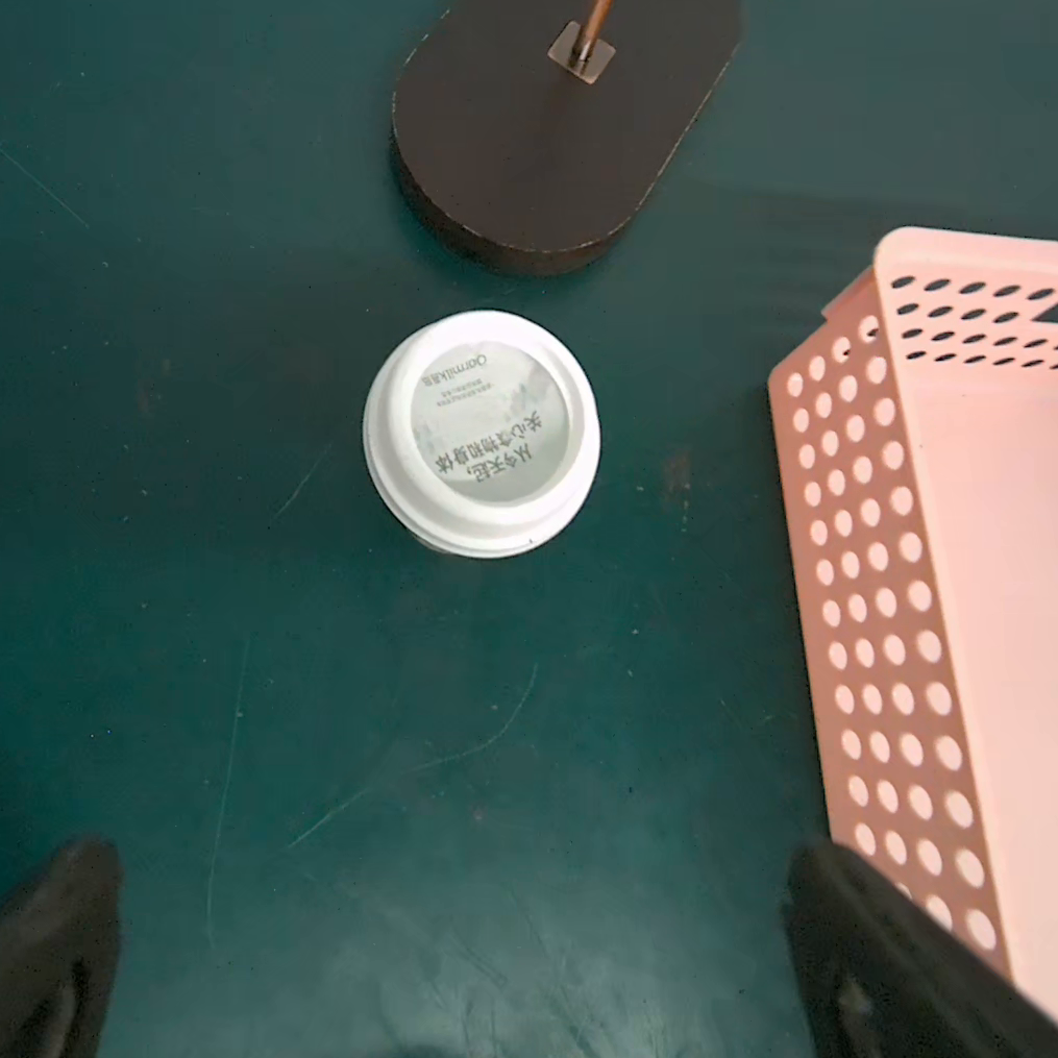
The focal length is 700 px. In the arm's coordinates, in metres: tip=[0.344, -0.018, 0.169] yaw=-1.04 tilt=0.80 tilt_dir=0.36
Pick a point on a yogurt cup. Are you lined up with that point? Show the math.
Yogurt cup: pixel (477, 413)
Going straight down, the gripper lands at: (380, 789)
Gap right in the picture ~ 0.022 m
Gap up in the picture ~ 0.103 m
Picture right, in the arm's axes = (cos(yaw), sin(yaw)) = (cos(-1.04), sin(-1.04)) = (0.506, -0.862)
Picture up, in the arm's axes = (-sin(yaw), cos(yaw)) = (0.862, 0.506)
Move = gap right * picture right + gap up * picture up = 0.022 * (0.506, -0.862) + 0.103 * (0.862, 0.506) = (0.100, 0.033) m
New position = tip + move = (0.344, -0.018) + (0.100, 0.033) = (0.444, 0.015) m
Length of the move = sqrt(0.100**2 + 0.033**2) = 0.105 m
Lined up (within 0.02 m)? 0.105 >= 0.02, so no
